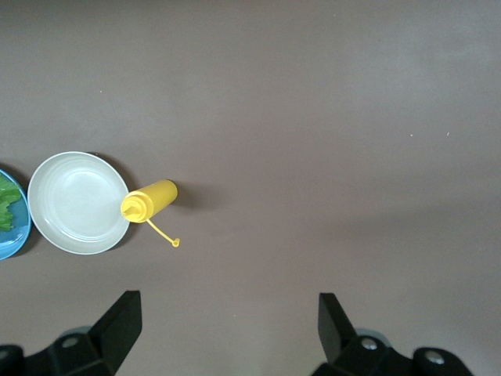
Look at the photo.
what's the in-plane offset to the yellow squeeze bottle from the tool tip's line
[A] 0.145 metres to the right / 0.007 metres up [B] 0.145 metres to the left / 0.007 metres up
=> B
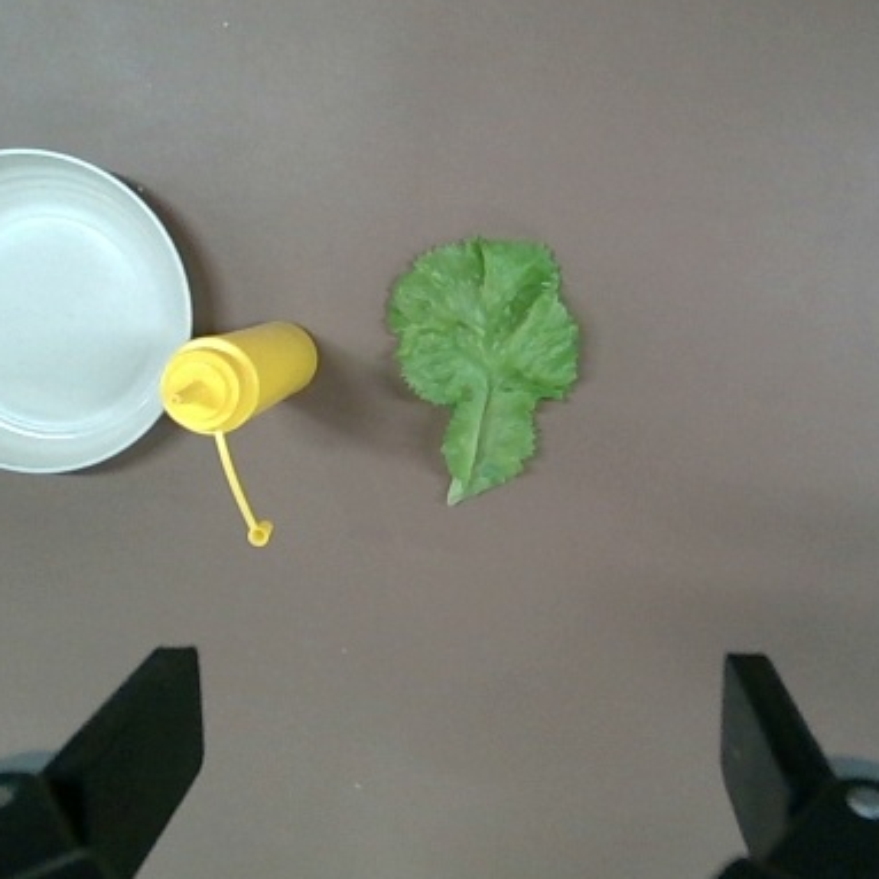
what's the in-plane offset to the yellow squeeze bottle from the tool tip's line
[A] 0.131 metres to the left / 0.016 metres up [B] 0.131 metres to the right / 0.016 metres up
=> A
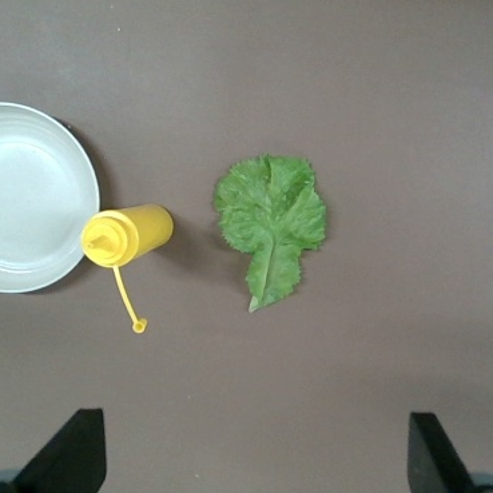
what's the in-plane offset to the yellow squeeze bottle from the tool tip's line
[A] 0.133 metres to the left / 0.031 metres up [B] 0.133 metres to the right / 0.031 metres down [C] 0.133 metres to the left / 0.031 metres down [D] 0.133 metres to the right / 0.031 metres up
=> A
